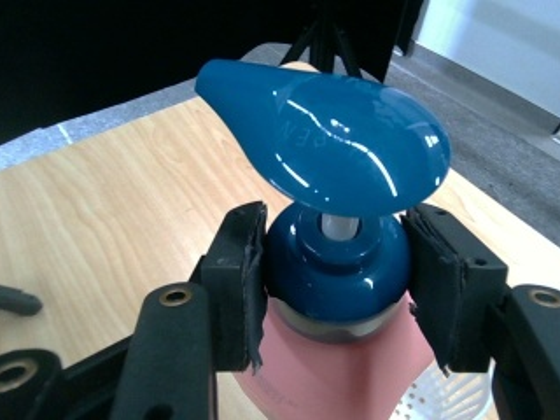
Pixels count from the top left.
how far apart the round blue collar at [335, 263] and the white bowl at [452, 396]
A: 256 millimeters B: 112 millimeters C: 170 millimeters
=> A
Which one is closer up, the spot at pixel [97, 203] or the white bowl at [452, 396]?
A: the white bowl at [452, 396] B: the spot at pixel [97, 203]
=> A
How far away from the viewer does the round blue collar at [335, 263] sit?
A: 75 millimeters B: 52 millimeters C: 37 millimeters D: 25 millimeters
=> A
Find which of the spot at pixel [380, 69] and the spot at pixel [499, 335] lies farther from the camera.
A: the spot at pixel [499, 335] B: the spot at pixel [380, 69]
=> B
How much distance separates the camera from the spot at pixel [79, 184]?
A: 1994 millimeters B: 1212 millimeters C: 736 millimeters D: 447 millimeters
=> D
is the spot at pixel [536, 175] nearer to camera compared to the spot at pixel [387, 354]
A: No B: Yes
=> A
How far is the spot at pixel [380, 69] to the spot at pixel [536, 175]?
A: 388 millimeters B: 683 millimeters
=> B
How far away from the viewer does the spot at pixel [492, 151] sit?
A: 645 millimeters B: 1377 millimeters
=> B
